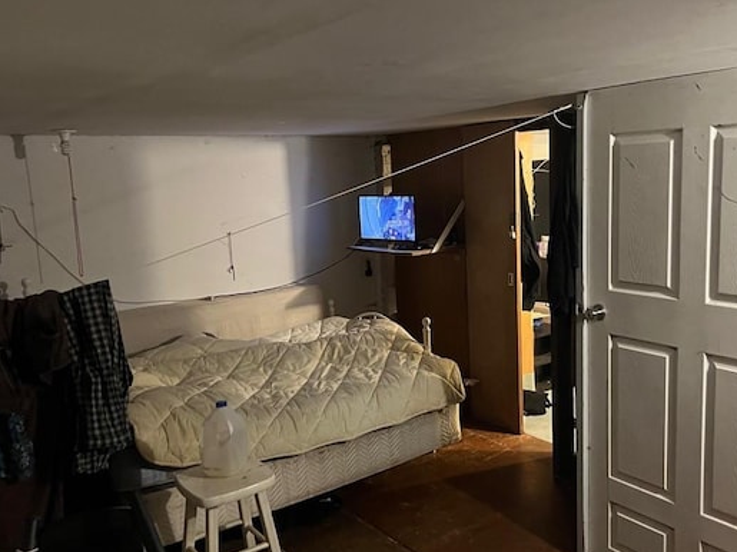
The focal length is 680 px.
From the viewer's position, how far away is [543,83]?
221cm

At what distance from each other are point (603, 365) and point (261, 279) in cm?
251

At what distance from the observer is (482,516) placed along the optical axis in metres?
3.28

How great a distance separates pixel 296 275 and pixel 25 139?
6.13 feet

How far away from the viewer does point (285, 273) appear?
15.3 feet

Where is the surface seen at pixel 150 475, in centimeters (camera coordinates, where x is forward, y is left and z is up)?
(273, 86, -79)

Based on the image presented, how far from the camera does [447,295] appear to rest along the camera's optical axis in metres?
4.63

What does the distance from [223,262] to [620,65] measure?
9.74ft

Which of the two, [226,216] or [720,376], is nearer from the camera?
[720,376]

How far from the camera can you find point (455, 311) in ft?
15.1

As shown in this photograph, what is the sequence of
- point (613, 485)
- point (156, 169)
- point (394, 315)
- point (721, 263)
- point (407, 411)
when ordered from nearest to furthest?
point (721, 263) → point (613, 485) → point (407, 411) → point (156, 169) → point (394, 315)

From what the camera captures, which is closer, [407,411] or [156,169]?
[407,411]

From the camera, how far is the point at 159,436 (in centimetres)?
268

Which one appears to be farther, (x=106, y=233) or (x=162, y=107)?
(x=106, y=233)

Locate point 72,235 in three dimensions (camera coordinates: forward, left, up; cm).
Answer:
(376, 162, 22)

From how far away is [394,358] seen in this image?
11.8 ft

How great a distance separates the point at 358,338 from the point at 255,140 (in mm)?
1517

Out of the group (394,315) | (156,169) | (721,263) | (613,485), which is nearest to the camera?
(721,263)

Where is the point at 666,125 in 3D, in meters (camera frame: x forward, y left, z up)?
(2.29, -1.02, 0.52)

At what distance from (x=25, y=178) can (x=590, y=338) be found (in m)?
2.92

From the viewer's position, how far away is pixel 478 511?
10.9ft

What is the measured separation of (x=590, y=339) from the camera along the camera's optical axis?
2.70 m

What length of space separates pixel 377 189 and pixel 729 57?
3317 millimetres
